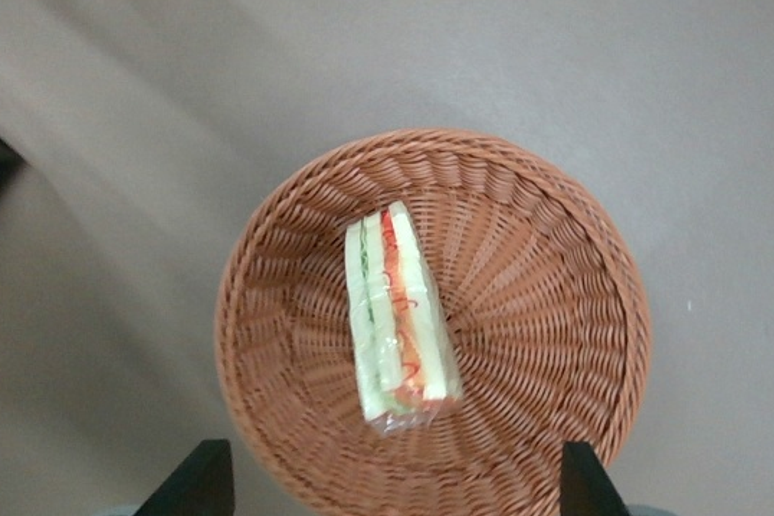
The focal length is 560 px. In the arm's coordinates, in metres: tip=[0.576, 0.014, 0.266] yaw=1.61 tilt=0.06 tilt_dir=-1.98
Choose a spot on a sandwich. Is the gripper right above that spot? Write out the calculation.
Sandwich: pixel (394, 321)
Where the gripper would land: (435, 318)
Error right in the image ≈ -0.023 m
Error up in the image ≈ -0.001 m
Image right, in the arm's axes = (cos(yaw), sin(yaw)) = (cos(1.61), sin(1.61)) = (-0.039, 0.999)
Image up, in the arm's axes = (-sin(yaw), cos(yaw)) = (-0.999, -0.039)
Move = error right × image right + error up × image up = -0.023 × (-0.039, 0.999) + (-0.001) × (-0.999, -0.039) = (0.002, -0.023) m
Goal = tip + move = (0.576, 0.014) + (0.002, -0.023) = (0.578, -0.009) m
Distance to move = √(0.002² + (-0.023)²) = 0.023 m
Lined up (within 0.02 m)? 0.023 ≥ 0.02, so no
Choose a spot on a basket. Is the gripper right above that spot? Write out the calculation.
Basket: pixel (554, 349)
Where the gripper would land: (435, 318)
Error right in the image ≈ 0.083 m
Error up in the image ≈ -0.042 m
Image right, in the arm's axes = (cos(yaw), sin(yaw)) = (cos(1.61), sin(1.61)) = (-0.039, 0.999)
Image up, in the arm's axes = (-sin(yaw), cos(yaw)) = (-0.999, -0.039)
Move = error right × image right + error up × image up = 0.083 × (-0.039, 0.999) + (-0.042) × (-0.999, -0.039) = (0.039, 0.085) m
Goal = tip + move = (0.576, 0.014) + (0.039, 0.085) = (0.615, 0.099) m
Distance to move = √(0.039² + 0.085²) = 0.094 m
Lined up (within 0.02 m)? 0.094 ≥ 0.02, so no
